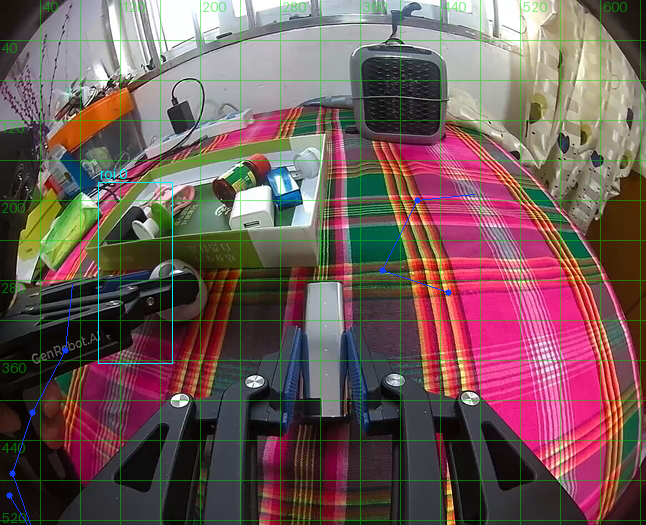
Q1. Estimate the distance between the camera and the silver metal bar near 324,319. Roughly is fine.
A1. about 12 cm

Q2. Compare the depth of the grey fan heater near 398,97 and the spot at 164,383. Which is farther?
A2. the grey fan heater near 398,97

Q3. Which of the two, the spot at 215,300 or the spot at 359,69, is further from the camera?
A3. the spot at 359,69

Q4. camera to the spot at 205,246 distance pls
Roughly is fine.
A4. about 15 cm

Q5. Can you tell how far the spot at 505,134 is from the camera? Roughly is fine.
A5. about 31 cm

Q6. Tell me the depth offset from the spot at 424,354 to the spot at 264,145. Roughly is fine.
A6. about 12 cm

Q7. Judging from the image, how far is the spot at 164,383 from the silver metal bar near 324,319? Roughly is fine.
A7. about 11 cm

